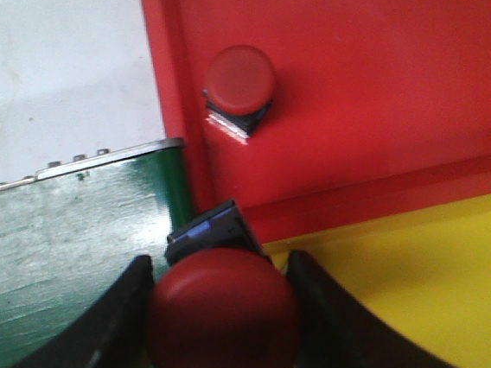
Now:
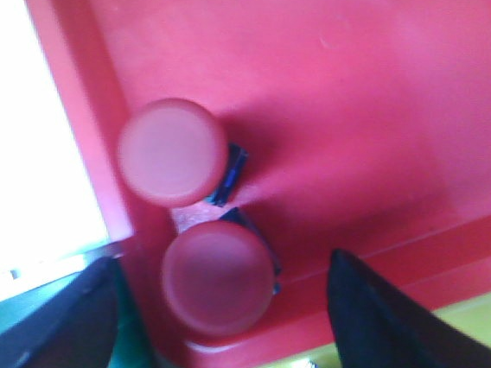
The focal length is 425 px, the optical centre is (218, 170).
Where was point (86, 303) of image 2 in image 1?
on the gripper
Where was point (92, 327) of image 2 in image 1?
on the gripper
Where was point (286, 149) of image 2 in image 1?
[298, 106]
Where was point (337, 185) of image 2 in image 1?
[330, 137]
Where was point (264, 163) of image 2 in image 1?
[281, 114]
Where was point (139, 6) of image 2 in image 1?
out of view
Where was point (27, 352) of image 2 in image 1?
on the gripper
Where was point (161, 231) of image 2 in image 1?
[203, 147]
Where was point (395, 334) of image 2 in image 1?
on the gripper
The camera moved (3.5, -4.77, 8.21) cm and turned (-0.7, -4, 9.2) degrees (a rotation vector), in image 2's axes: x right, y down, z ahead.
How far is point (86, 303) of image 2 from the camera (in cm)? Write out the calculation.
In image 1: it moves with the camera, so can't triangulate
Depth by eye ≈ 9.1 cm
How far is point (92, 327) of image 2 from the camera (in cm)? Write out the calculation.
In image 1: it moves with the camera, so can't triangulate
Depth by eye ≈ 9.5 cm
